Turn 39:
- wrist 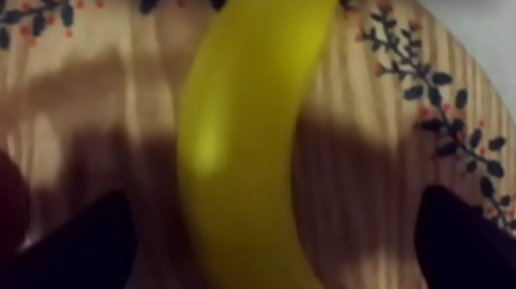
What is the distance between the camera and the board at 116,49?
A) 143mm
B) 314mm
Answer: A)
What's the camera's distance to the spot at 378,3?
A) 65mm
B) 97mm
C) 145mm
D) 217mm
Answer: C)
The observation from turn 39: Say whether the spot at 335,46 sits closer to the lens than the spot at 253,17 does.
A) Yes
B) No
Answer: B)
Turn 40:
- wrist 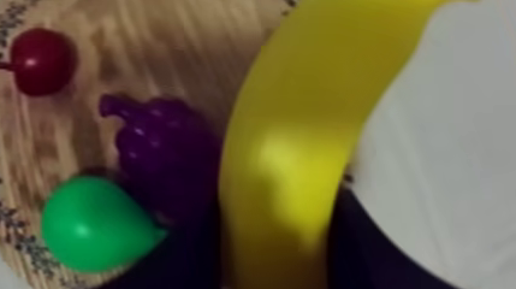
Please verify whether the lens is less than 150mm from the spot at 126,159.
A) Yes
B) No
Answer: B)
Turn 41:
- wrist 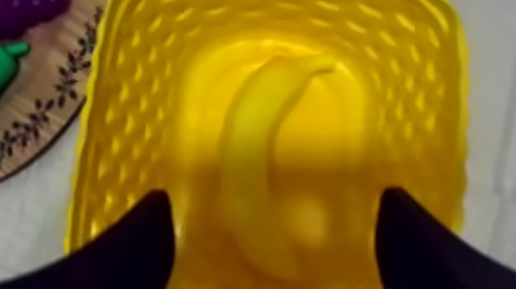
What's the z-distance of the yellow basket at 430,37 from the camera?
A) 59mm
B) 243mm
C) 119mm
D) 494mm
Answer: B)
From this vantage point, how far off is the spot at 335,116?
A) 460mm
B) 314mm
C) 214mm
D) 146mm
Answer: B)
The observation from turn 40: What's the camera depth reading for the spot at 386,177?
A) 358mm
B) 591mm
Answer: A)
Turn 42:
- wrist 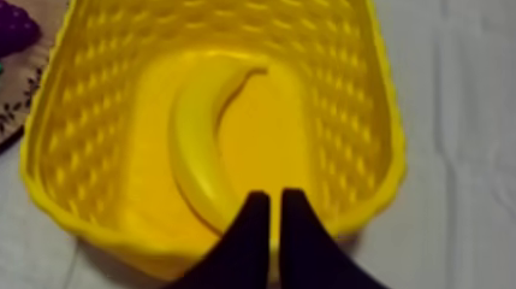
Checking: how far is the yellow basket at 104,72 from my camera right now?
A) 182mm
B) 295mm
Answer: B)
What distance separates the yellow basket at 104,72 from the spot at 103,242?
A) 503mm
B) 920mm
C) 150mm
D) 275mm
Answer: C)
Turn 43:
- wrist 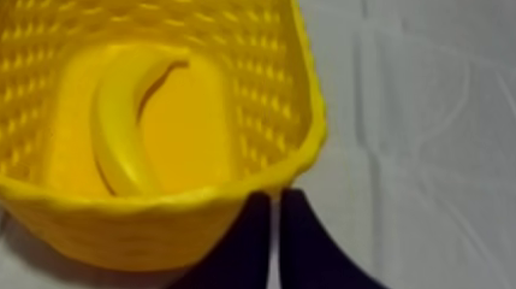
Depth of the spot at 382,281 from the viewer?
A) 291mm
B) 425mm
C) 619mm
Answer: A)
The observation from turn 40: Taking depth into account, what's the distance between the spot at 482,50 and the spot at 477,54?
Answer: 9mm
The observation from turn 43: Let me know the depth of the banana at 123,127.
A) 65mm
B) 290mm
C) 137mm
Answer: B)
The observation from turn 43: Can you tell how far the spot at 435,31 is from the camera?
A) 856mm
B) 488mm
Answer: B)
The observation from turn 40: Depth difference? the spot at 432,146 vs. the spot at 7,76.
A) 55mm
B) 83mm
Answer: A)
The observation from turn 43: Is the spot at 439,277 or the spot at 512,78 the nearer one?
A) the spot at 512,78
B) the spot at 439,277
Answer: B)
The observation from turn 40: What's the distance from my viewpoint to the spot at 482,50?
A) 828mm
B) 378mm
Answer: B)
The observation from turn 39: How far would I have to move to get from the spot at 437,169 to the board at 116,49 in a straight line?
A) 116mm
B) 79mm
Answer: A)
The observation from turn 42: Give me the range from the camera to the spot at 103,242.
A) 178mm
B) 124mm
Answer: A)
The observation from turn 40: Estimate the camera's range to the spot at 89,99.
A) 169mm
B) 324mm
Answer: B)
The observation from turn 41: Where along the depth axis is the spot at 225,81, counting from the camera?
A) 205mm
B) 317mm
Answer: B)
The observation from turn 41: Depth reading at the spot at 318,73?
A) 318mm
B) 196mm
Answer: A)
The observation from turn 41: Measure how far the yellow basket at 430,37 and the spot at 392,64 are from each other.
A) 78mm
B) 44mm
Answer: B)
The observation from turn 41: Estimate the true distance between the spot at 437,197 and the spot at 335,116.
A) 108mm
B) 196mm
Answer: A)
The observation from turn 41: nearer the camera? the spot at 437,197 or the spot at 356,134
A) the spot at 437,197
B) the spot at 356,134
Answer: A)
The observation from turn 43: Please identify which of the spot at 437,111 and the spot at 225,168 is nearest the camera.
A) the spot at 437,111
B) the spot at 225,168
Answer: B)
